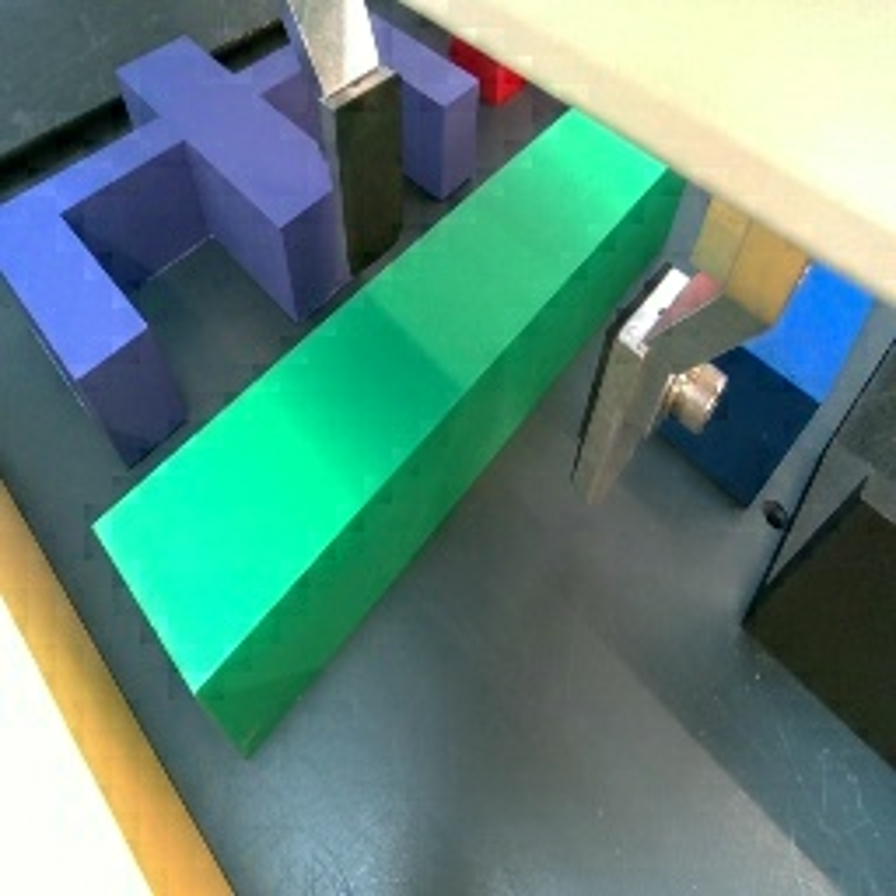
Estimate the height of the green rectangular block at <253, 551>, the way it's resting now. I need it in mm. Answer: I'd say 37 mm.
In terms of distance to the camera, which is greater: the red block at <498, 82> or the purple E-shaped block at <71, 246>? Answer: the red block
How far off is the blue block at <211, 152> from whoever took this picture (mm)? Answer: The depth is 179 mm.
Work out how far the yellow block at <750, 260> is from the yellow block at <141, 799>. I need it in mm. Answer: It's about 122 mm.
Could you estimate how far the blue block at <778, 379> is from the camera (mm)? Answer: About 135 mm from the camera.
